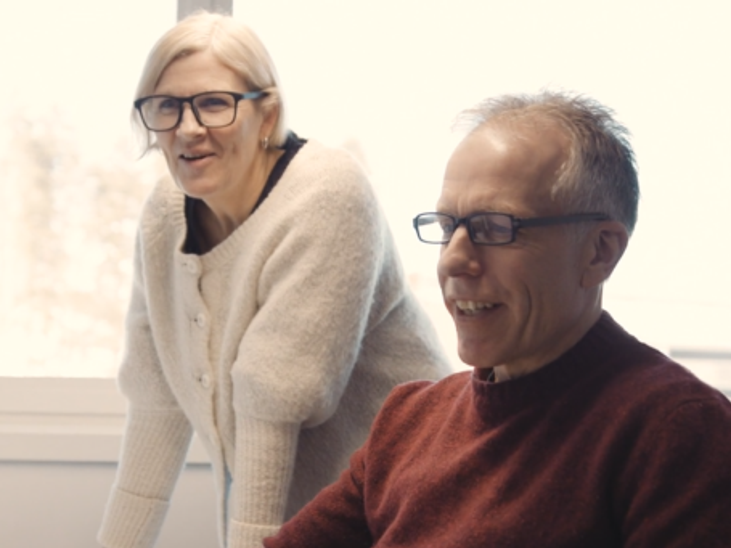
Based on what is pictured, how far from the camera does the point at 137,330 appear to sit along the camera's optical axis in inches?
71.4

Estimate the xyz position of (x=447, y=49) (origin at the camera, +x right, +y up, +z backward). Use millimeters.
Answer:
(208, 575, -2809)

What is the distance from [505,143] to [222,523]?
91cm

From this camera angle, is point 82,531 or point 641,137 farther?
point 641,137

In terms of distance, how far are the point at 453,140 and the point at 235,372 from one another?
496 mm

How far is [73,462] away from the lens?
2435 millimetres

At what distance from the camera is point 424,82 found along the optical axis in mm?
2792

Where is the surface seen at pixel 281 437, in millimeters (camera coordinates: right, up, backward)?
(-118, -231, -1530)

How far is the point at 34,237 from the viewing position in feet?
8.69

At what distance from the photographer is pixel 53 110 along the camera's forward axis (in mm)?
2657

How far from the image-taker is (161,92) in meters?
1.63

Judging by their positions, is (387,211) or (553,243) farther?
(387,211)

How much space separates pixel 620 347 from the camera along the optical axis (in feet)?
3.60

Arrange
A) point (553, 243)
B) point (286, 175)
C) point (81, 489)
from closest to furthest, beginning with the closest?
point (553, 243) → point (286, 175) → point (81, 489)

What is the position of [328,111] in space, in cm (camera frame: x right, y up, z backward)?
(-9, 41, -275)

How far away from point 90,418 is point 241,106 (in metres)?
1.26

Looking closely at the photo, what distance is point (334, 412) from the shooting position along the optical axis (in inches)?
65.0

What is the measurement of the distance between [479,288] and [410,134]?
1.67m

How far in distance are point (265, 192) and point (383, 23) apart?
1.25 m

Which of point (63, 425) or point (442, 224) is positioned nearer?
point (442, 224)

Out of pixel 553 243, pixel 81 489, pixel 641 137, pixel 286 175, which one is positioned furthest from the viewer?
pixel 641 137

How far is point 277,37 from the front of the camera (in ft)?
9.00

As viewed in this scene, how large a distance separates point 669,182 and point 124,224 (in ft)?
4.64
